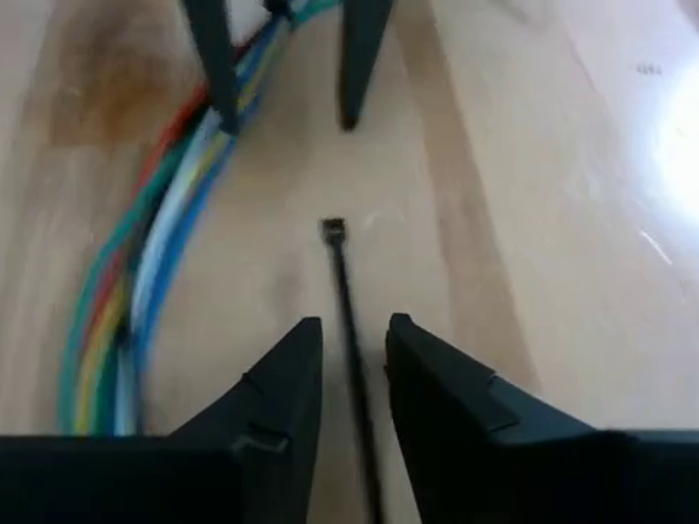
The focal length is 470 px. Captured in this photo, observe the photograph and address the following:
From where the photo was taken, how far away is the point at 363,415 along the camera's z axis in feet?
0.340

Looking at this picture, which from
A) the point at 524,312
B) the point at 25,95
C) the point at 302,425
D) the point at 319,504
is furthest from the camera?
the point at 25,95

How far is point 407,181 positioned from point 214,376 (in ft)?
0.241

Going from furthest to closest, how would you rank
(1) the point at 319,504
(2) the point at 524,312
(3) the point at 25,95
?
(3) the point at 25,95, (2) the point at 524,312, (1) the point at 319,504

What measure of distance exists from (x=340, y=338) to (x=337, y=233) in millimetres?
28

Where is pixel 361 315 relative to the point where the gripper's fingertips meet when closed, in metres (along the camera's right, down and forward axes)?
(-0.001, -0.006, 0.005)

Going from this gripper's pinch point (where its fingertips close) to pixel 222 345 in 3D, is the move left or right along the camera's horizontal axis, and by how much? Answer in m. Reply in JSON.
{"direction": "left", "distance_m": 0.033}

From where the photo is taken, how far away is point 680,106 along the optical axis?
0.503 ft

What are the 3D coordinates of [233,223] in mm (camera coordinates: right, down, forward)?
(-31, -10, 124)

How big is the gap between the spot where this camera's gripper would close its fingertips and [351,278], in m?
0.018

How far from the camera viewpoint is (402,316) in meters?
0.105

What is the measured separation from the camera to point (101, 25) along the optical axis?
15.8 cm

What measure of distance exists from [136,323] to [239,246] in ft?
0.105

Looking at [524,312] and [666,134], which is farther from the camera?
[666,134]

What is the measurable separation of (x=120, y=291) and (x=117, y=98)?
0.232ft

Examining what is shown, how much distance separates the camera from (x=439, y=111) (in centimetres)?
14.7

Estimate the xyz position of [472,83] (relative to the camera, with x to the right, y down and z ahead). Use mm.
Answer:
(39, -57, 153)

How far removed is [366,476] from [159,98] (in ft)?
0.405

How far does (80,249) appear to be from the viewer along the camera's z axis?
0.115m

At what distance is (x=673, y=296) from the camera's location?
122 millimetres

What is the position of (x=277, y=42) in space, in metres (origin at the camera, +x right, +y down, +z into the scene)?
(-0.025, -0.074, 0.158)

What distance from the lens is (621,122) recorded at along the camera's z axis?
0.149 metres

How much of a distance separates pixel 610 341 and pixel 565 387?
17mm

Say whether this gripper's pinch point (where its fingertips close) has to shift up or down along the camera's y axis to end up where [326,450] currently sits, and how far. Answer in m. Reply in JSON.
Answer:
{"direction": "down", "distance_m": 0.021}

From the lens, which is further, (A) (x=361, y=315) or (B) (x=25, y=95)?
(B) (x=25, y=95)

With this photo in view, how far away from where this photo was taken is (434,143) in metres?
0.141
